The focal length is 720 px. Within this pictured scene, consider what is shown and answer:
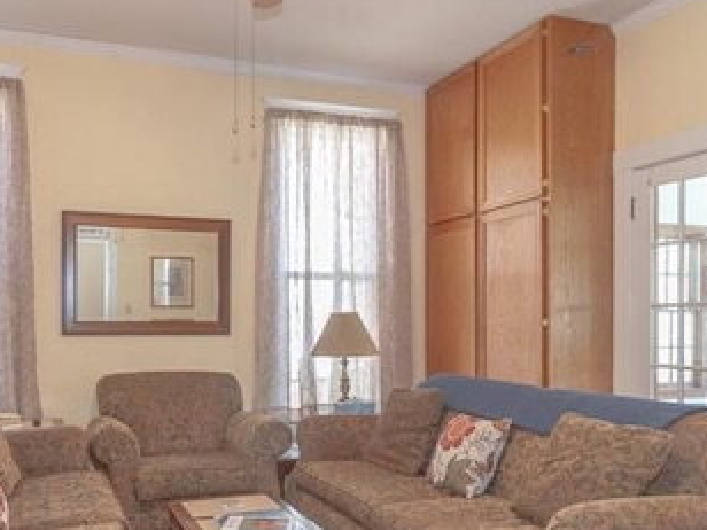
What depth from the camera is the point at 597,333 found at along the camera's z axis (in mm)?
4377

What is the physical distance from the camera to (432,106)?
17.8 ft

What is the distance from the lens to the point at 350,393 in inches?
193

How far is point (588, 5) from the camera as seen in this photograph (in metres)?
4.26

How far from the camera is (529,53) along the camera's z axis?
14.6 ft

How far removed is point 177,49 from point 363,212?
1630mm

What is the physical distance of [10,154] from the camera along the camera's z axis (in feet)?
13.5

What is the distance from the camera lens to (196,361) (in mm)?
4583

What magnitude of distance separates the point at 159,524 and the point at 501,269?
2588 mm

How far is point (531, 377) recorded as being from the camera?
4333 millimetres

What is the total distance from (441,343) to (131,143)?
2.51 m

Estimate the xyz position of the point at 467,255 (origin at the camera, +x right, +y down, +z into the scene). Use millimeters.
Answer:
(749, -44, 4978)

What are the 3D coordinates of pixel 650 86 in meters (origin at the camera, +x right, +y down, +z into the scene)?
(1.63, -0.97, 4.32)

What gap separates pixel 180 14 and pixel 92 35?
627 millimetres

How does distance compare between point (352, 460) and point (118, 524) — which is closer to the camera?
point (118, 524)

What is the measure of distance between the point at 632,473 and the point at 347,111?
344 centimetres

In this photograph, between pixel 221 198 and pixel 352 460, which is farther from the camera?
pixel 221 198

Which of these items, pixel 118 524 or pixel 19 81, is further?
pixel 19 81

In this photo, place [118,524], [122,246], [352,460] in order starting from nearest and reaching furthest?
[118,524], [352,460], [122,246]

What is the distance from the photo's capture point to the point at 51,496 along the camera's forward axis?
2.82m

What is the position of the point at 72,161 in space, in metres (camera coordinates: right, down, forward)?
(-1.74, -0.63, 4.37)

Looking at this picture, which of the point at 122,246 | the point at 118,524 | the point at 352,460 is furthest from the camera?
the point at 122,246

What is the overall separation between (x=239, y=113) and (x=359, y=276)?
1.37 metres
